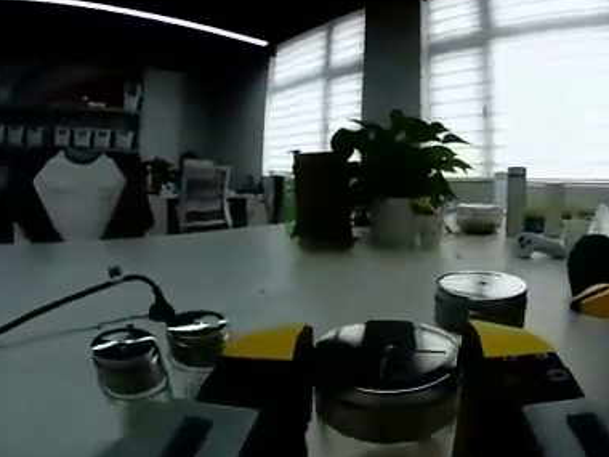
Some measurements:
Prompt: From this vantage point, how far off is the seasoning bottle at pixel column 387, row 430?
Response: 93 mm.

Prompt: From this vantage point, how far off is the potted plant at pixel column 404, row 178?
Response: 846 mm.

Prompt: From this vantage point, how far off is pixel column 273, row 87?
Response: 4252 mm.

Prompt: From this vantage point, how far off is the flat metal lid at pixel column 479, row 299?
Response: 155 mm.

Prompt: From this vantage point, how far off is pixel column 540, row 55?
Response: 1687 mm.

Prompt: From this vantage point, how far off is pixel column 372, row 286?
Response: 570 mm.

Prompt: Which is closest to the camera between pixel column 441, row 116 and pixel column 399, row 164?
Response: Pixel column 399, row 164.

Prompt: What distance is pixel column 294, row 77 from the camera at?
Response: 3900 mm.

